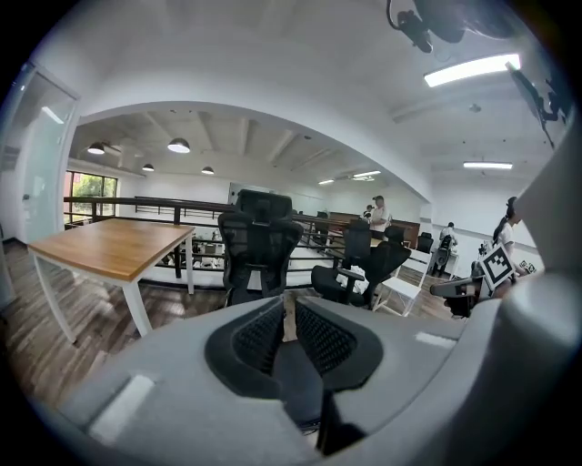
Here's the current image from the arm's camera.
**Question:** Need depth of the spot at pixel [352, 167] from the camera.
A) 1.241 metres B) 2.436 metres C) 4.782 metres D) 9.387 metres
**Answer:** C

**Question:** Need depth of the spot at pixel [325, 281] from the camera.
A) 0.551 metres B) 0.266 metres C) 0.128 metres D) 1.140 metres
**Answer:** D

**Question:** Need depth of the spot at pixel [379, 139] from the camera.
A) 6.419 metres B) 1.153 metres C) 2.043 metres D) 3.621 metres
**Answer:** C

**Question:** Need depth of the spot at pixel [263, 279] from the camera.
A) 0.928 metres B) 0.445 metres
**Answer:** A

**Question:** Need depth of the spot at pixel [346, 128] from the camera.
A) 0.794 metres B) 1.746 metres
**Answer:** B

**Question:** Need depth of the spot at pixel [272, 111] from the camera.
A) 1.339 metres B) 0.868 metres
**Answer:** A

